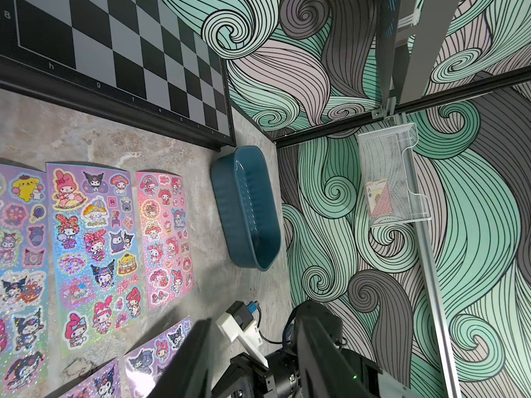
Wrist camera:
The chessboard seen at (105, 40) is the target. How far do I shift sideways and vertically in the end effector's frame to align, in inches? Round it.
Left by 7 in, up by 5 in
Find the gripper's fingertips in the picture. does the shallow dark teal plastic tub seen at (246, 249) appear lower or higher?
Higher
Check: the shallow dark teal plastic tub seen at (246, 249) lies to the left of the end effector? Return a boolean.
True
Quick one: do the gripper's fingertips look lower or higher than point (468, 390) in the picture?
Higher
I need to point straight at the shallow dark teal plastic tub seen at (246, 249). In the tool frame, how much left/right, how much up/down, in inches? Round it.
Left by 1 in, down by 8 in
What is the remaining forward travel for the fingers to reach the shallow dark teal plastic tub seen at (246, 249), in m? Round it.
0.29 m
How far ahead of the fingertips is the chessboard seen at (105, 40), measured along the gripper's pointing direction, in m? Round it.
0.23 m
